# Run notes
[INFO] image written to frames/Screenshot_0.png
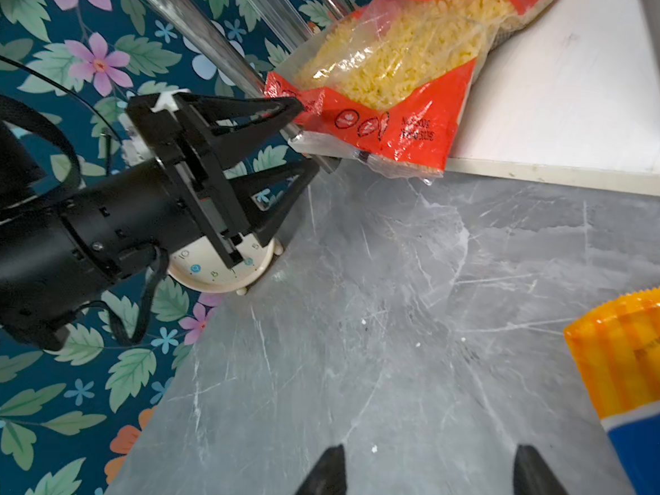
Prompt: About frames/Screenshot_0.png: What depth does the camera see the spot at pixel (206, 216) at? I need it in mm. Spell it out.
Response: two hundred sixty-nine millimetres

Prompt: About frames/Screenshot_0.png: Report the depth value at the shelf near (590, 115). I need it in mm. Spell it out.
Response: one hundred ninety-one millimetres

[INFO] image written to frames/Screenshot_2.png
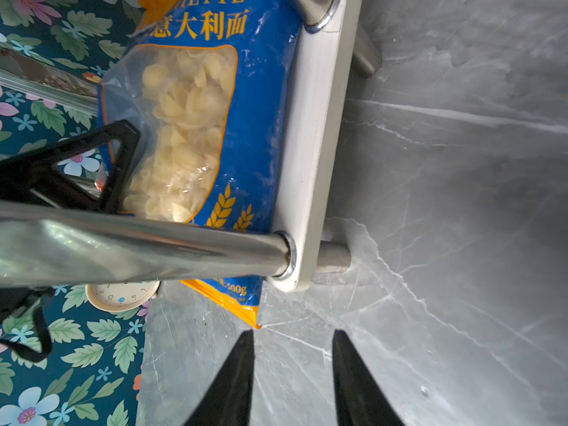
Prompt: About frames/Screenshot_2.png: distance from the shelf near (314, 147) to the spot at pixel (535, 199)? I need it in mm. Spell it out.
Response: one hundred eighteen millimetres

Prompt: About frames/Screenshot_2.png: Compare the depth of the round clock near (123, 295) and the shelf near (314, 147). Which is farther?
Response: the round clock

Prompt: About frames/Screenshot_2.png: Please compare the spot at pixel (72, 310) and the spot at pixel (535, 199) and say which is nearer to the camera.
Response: the spot at pixel (535, 199)

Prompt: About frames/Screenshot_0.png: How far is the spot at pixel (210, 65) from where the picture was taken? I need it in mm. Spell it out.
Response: six hundred sixty millimetres

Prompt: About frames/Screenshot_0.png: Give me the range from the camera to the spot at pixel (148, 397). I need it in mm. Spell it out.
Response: six hundred eleven millimetres

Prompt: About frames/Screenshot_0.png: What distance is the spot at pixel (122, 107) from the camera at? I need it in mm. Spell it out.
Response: five hundred ninety-seven millimetres

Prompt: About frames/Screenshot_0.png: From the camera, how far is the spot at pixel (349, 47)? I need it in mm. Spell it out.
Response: three hundred forty-one millimetres

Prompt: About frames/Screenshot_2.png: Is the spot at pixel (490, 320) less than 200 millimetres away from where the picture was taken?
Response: yes

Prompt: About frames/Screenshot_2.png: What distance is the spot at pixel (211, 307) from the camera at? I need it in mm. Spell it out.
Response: three hundred fifty-six millimetres

